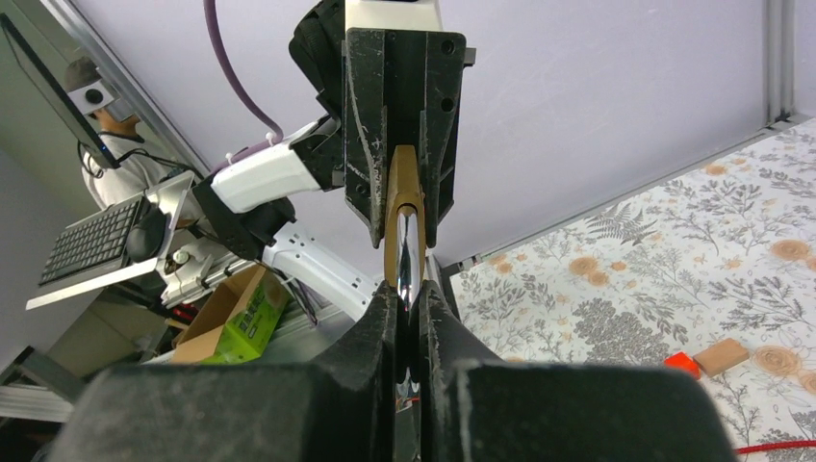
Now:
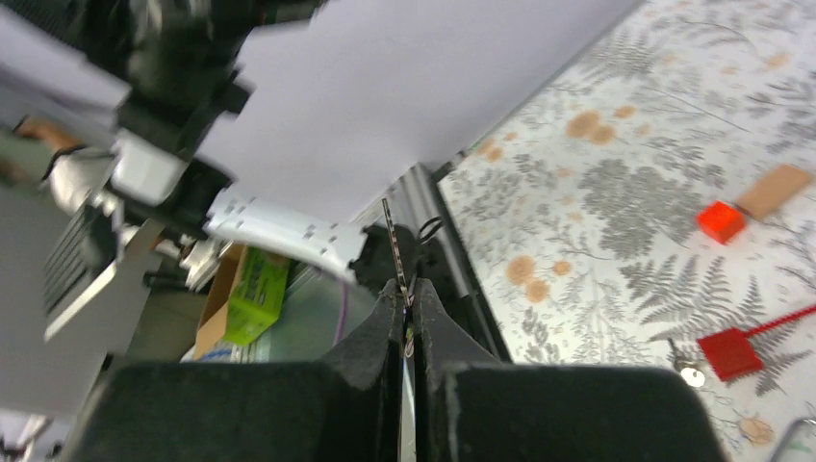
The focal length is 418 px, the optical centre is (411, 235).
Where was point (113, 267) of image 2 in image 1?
[154, 261]
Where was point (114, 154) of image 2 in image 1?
[186, 166]
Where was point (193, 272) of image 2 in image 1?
[171, 289]
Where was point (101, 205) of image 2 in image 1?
[157, 204]
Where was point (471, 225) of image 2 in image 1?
[474, 320]
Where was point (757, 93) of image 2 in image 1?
[718, 283]
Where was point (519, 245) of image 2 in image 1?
[514, 348]
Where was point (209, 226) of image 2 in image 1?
[268, 249]
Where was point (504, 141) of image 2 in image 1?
[515, 260]
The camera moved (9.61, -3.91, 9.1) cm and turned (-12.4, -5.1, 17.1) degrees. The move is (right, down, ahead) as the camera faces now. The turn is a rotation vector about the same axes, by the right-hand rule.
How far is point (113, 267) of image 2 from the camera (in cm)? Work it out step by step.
In image 1: (154, 261)
Lens distortion: small
Without the rotation = (154, 261) rotated by (12.4, 5.1, -17.1) degrees = (209, 238)
Parallax in x = 209 - 113 = 96 px
Pixels from centre = 209 - 411 = -202 px
Depth = (focal length * move right - pixels from centre * move ahead) / parallax = (418 * 9.61 - (-202) * 9.1) / 96 = (4016.98 - (-1838.2)) / 96 = 5855.18 / 96 = 61.0 cm
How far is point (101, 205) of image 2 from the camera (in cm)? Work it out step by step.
In image 1: (157, 204)
Lens distortion: small
Without the rotation = (157, 204) rotated by (12.4, 5.1, -17.1) degrees = (190, 185)
Parallax in x = 190 - 101 = 89 px
Pixels from centre = 190 - 411 = -221 px
Depth = (focal length * move right - pixels from centre * move ahead) / parallax = (418 * 9.61 - (-221) * 9.1) / 89 = (4016.98 - (-2011.1)) / 89 = 6028.08 / 89 = 67.7 cm
